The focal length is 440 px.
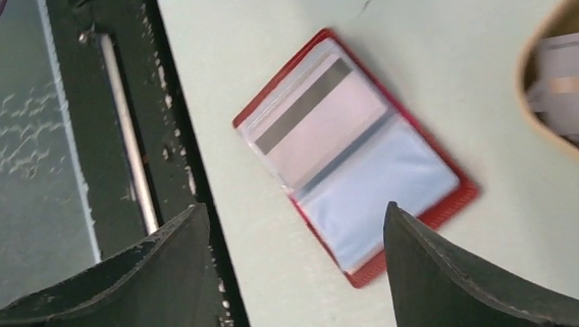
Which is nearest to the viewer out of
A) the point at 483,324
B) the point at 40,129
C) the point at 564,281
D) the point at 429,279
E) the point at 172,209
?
the point at 483,324

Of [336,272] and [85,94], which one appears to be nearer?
[336,272]

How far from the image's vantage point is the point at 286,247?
32.8cm

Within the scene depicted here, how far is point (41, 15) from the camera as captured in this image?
46.5 centimetres

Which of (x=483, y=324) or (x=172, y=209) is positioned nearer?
(x=483, y=324)

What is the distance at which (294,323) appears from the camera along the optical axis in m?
0.322

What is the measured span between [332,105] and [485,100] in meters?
0.097

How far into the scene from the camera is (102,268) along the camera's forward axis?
0.305 ft

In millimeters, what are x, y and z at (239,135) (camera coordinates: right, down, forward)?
(-40, -22, 351)

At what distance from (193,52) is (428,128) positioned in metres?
0.209

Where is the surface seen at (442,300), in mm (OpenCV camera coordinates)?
(32, 28, 90)

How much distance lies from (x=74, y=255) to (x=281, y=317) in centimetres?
22.0

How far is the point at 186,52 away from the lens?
0.382 metres

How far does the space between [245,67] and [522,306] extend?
310mm

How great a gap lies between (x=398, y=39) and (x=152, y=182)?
23.6cm

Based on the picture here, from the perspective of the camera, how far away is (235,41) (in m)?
0.360

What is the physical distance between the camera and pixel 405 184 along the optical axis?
27.9 centimetres

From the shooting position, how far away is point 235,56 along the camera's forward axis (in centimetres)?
35.9

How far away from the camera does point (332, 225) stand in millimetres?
300

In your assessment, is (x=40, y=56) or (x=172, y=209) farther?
(x=40, y=56)

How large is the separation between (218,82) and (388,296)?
21.3 centimetres

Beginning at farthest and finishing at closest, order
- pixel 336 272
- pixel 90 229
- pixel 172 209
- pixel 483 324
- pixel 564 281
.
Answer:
1. pixel 90 229
2. pixel 172 209
3. pixel 336 272
4. pixel 564 281
5. pixel 483 324

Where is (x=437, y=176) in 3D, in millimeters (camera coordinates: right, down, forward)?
(92, 8, 272)
